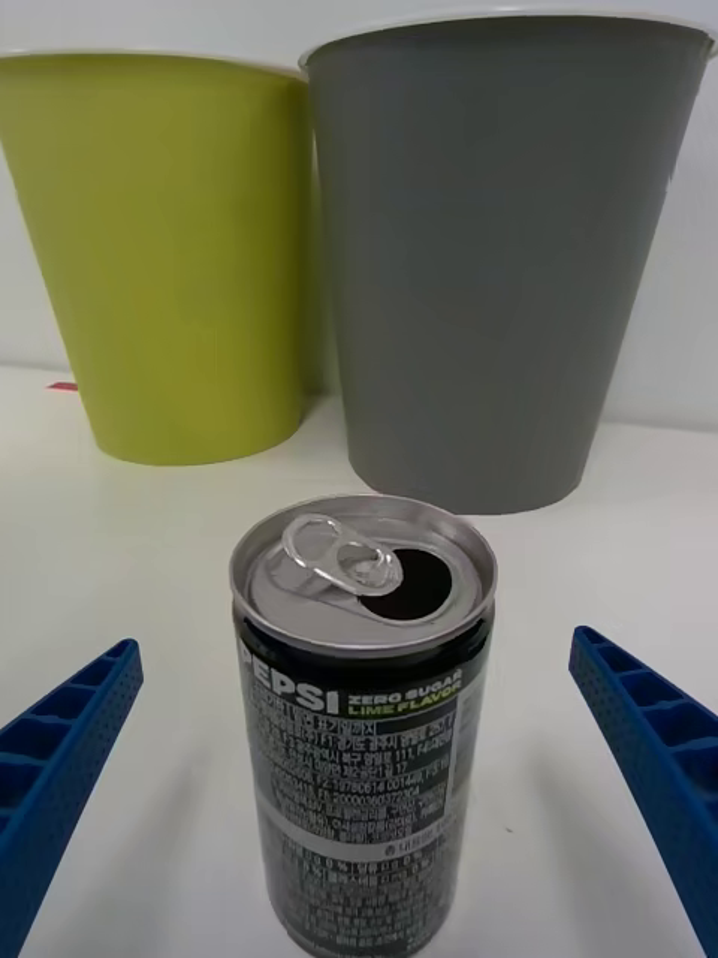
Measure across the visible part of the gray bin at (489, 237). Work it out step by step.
Actual size ≈ 23.6 cm
Edge pixels: (505, 19), (555, 500)
Apparent size = sqrt((555 - 505)^2 + (500 - 19)^2) = 484 px
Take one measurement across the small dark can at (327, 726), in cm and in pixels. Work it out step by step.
Actual size ≈ 4.6 cm
Edge pixels: (247, 726), (476, 726)
Apparent size = 476 - 247 = 229 px
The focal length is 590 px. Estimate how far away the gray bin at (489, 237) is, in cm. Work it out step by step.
Distance from the camera = focal length * actual size / apparent size = 590 * 23.6 / 484 = 28.8 cm
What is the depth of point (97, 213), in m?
0.32
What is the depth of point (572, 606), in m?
0.27
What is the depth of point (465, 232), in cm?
26.4
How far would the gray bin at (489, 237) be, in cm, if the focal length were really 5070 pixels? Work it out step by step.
Distance from the camera = focal length * actual size / apparent size = 5070 * 23.6 / 484 = 247.2 cm
